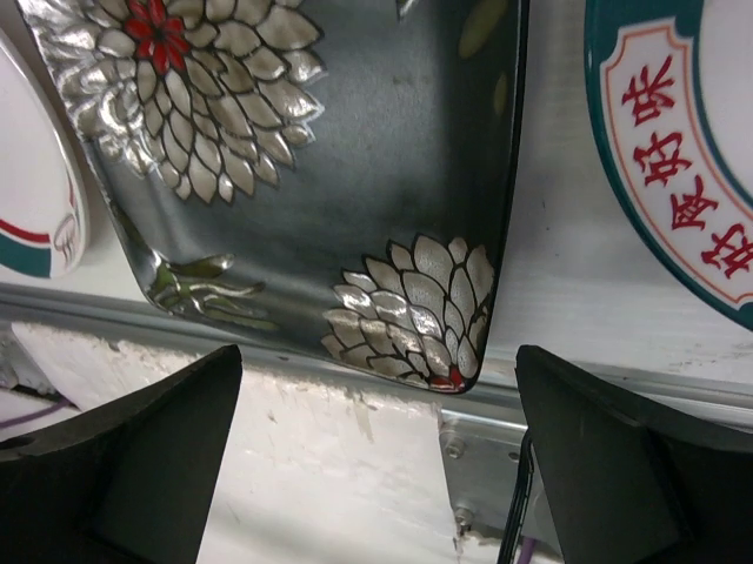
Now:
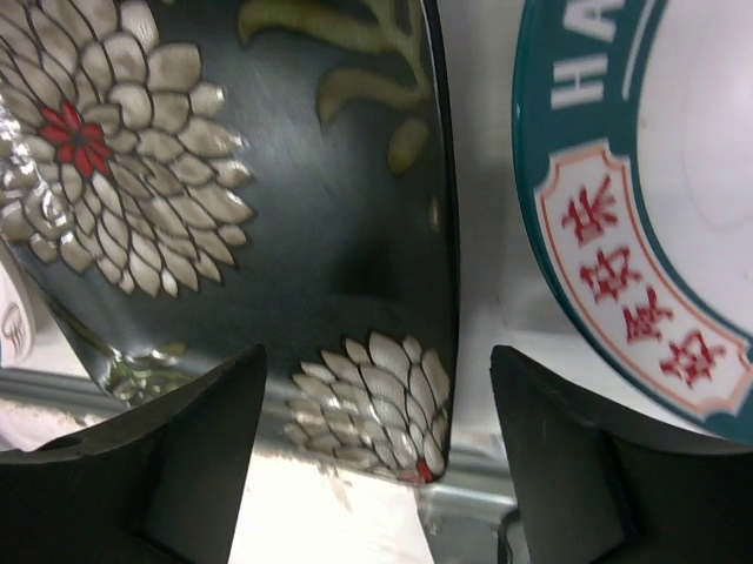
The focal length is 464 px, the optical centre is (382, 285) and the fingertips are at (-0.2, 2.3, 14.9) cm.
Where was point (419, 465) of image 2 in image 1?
[451, 372]
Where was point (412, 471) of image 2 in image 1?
[443, 379]
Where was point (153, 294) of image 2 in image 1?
[207, 199]
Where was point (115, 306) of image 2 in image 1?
[170, 211]
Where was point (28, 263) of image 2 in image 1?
[96, 157]
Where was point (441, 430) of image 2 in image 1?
[479, 329]
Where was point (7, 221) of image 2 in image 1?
[82, 117]
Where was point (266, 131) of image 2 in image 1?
[345, 17]
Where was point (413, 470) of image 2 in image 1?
[445, 377]
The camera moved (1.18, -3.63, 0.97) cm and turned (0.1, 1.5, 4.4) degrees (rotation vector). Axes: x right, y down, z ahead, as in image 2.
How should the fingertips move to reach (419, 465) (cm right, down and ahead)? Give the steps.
Match in image 1: (451, 372)
Lens distortion: small
Without the rotation = (451, 372) rotated by (-0.1, -1.5, -4.4) degrees = (445, 367)
Disparity in y = 367 - 465 = -98 px
Pixels from centre = 367 - 285 = 82 px
Depth = (focal length * move down - pixels from centre * move ahead) / disparity = (464 * (-3.63) - 82 * 0.97) / (-98) = (-1684.32 - 79.54) / (-98) = -1763.86 / (-98) = 18.0 cm
Right of the camera = (x - centre x) * depth / focal length = (419 - 382) * 18.0 / 464 = 1.4 cm
Down from the camera = (y - centre y) * depth / focal length = (465 - 285) * 18.0 / 464 = 7.0 cm
From the fingertips = (right, down, depth) - fingertips = (1.4, 7.0, 18.0) - (-0.2, 2.3, 14.9) = (1.6, 4.7, 3.1) cm
Between the fingers? no
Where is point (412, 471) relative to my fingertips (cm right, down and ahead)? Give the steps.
Match in image 1: (443, 379)
Lens distortion: small
Without the rotation = (443, 379) rotated by (-0.1, -1.5, -4.4) degrees = (438, 375)
Disparity in y = 375 - 471 = -96 px
Pixels from centre = 375 - 285 = 90 px
Depth = (focal length * move down - pixels from centre * move ahead) / disparity = (464 * (-3.63) - 90 * 0.97) / (-96) = (-1684.32 - 87.3) / (-96) = -1771.62 / (-96) = 18.5 cm
Right of the camera = (x - centre x) * depth / focal length = (412 - 382) * 18.5 / 464 = 1.2 cm
Down from the camera = (y - centre y) * depth / focal length = (471 - 285) * 18.5 / 464 = 7.4 cm
From the fingertips = (right, down, depth) - fingertips = (1.2, 7.4, 18.5) - (-0.2, 2.3, 14.9) = (1.4, 5.1, 3.6) cm
Between the fingers? no
